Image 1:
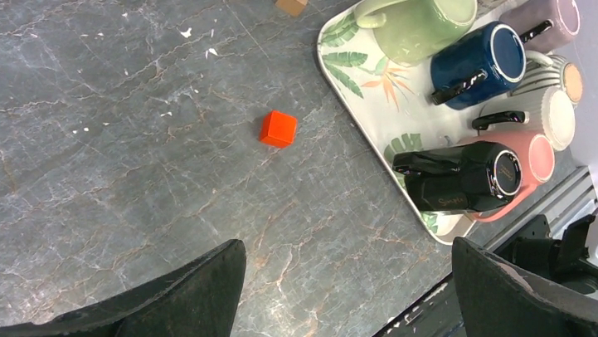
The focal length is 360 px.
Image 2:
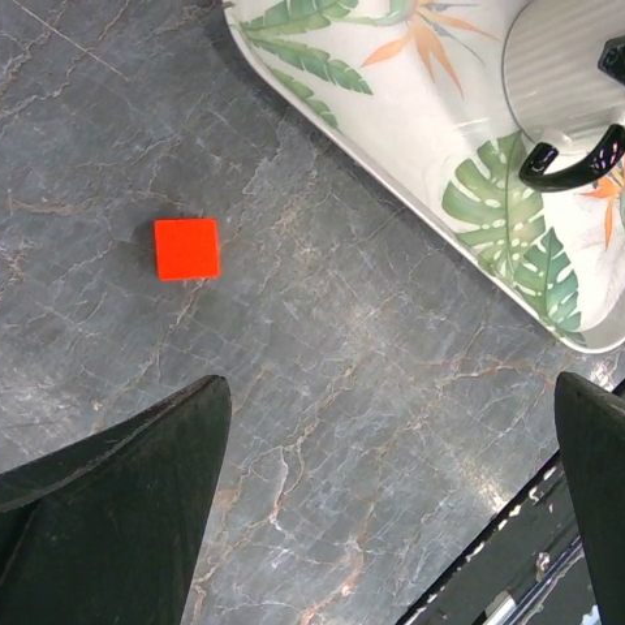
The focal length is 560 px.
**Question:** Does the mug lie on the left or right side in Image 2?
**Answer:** right

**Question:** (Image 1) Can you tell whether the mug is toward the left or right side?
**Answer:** right

